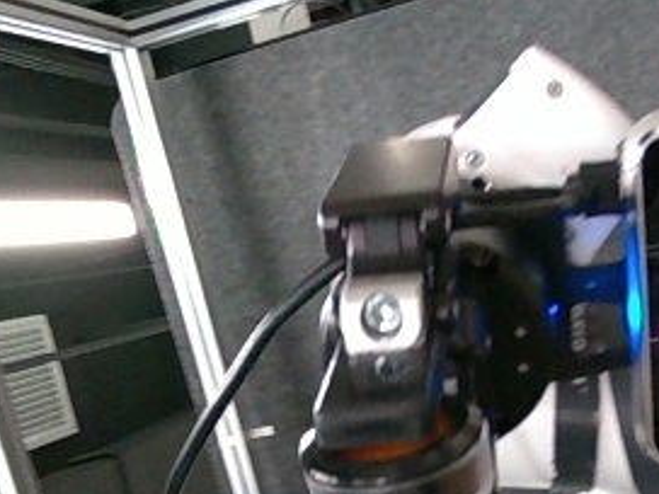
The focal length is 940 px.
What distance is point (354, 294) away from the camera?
21.8 centimetres

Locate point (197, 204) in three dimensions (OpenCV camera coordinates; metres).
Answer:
(-0.211, -0.065, 1.600)

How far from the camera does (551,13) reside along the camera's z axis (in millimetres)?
1374

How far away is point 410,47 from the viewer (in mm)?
1452

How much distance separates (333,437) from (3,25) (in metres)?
1.140

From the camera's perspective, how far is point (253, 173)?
61.47 inches

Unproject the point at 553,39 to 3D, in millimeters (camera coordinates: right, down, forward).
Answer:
(329, -302, 1376)

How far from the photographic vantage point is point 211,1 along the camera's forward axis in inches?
56.79

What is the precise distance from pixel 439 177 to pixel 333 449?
6.9 centimetres

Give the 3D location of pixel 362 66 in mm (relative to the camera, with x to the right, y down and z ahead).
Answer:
(55, -273, 1481)

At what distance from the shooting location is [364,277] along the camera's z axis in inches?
8.63

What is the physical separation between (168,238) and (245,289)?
156 mm

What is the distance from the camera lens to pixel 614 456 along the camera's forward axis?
438mm

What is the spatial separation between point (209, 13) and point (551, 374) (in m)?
1.227

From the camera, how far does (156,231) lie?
1.527 meters

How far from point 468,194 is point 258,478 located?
1.360m

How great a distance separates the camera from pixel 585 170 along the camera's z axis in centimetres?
29.8
